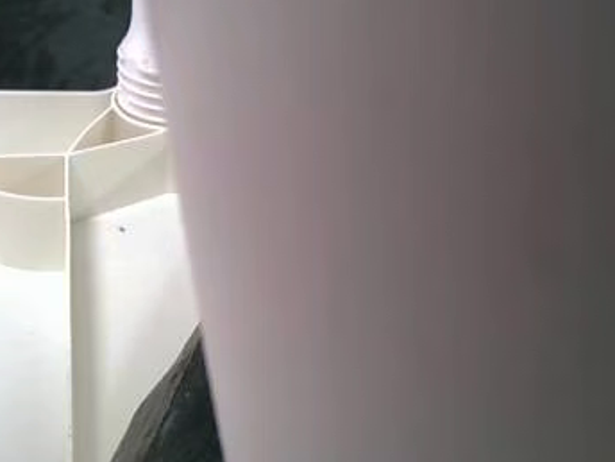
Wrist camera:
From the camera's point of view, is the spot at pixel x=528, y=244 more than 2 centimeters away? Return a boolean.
True
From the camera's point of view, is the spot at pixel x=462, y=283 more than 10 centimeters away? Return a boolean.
False
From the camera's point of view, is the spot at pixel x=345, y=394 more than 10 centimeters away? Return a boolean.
False
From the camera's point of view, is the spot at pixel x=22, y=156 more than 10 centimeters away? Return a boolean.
True
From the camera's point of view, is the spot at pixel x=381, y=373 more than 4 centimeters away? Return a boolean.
True
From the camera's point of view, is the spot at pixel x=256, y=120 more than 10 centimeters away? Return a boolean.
False
